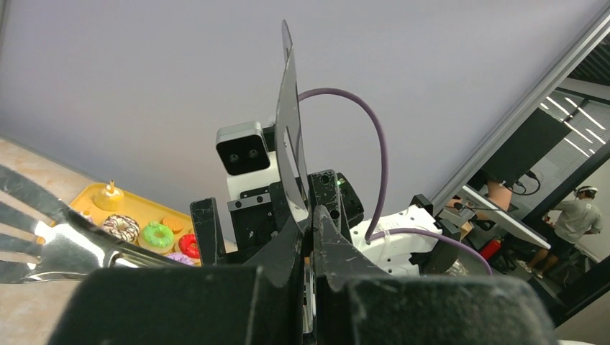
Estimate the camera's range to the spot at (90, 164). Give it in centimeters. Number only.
74.2
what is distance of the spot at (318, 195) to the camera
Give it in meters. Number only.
0.260
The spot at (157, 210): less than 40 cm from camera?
No.
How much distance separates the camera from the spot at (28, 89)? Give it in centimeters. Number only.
66.2
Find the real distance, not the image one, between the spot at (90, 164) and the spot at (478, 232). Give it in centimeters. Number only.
522.3
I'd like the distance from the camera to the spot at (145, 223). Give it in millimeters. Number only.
672
